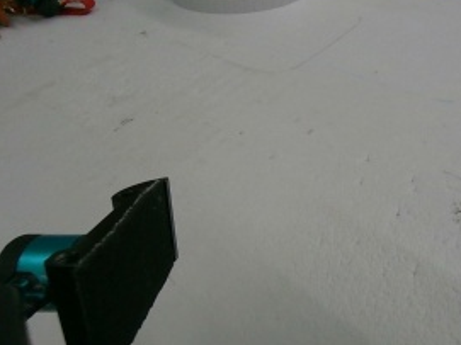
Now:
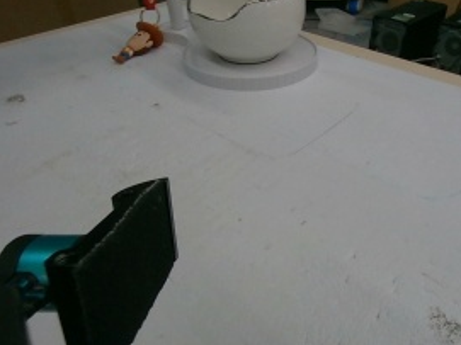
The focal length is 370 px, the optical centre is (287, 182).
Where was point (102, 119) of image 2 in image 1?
[86, 50]
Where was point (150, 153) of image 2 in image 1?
[140, 78]
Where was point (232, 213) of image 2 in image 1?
[232, 127]
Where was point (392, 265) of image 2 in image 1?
[409, 166]
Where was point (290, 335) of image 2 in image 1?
[303, 237]
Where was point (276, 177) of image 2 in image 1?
[277, 91]
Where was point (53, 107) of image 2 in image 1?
[32, 42]
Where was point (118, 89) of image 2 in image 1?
[100, 20]
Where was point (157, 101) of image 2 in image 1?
[143, 29]
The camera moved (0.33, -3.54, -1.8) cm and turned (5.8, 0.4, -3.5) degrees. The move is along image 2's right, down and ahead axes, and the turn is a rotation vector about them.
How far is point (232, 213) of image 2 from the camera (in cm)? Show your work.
In image 1: (232, 127)
Lens distortion: small
With the camera's turn undone = (232, 127) rotated by (-5.8, -0.4, 3.5) degrees = (232, 161)
Disparity in y = 161 - 213 = -52 px
Pixels from centre = 161 - 182 = -21 px
Depth = (focal length * move down - pixels from centre * move ahead) / disparity = (370 * (-3.54) - (-21) * (-1.8)) / (-52) = (-1309.8 - 37.8) / (-52) = -1347.6 / (-52) = 25.9 cm
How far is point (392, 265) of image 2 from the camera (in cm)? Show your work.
In image 1: (409, 166)
Lens distortion: small
With the camera's turn undone = (409, 166) rotated by (-5.8, -0.4, 3.5) degrees = (406, 211)
Disparity in y = 211 - 265 = -54 px
Pixels from centre = 211 - 182 = 29 px
Depth = (focal length * move down - pixels from centre * move ahead) / disparity = (370 * (-3.54) - 29 * (-1.8)) / (-54) = (-1309.8 - (-52.2)) / (-54) = -1257.6 / (-54) = 23.3 cm
